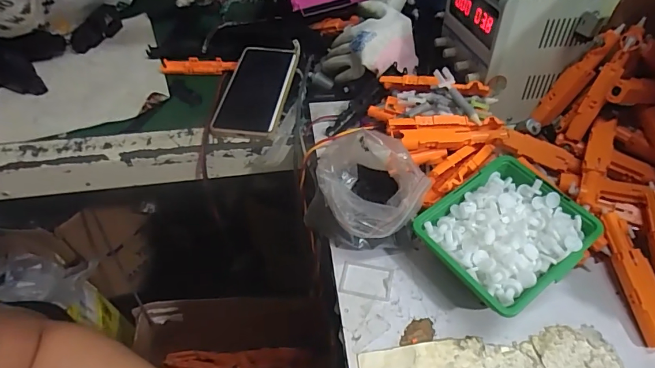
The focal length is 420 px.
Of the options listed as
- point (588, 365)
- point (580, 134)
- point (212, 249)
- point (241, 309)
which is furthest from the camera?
point (212, 249)

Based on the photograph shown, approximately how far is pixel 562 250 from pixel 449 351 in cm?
12.0

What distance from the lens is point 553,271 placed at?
312 millimetres

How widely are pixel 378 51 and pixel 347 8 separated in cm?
16.0

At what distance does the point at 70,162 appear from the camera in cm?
49.7

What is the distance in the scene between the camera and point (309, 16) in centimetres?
63.9

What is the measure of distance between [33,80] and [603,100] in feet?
2.25

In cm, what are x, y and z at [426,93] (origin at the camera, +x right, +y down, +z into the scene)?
(10.8, -9.7, 44.5)

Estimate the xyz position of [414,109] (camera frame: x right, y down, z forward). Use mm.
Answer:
(93, -79, 442)

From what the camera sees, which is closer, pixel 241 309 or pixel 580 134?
pixel 580 134

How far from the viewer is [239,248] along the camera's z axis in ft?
3.39

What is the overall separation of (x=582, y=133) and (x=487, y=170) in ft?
0.45

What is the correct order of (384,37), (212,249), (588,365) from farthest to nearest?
(212,249)
(384,37)
(588,365)

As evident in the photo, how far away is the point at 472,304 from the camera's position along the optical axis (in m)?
0.35

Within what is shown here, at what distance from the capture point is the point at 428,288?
0.36 metres

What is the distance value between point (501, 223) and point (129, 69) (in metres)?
0.55

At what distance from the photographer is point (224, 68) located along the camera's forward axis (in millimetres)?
621

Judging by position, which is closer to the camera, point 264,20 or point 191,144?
point 191,144

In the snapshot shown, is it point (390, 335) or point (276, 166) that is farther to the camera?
point (276, 166)

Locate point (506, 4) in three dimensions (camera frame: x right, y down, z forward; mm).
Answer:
(166, -166, 379)

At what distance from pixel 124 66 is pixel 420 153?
0.46 m

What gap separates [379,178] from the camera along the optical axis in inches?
15.80

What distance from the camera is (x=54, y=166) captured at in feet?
1.63
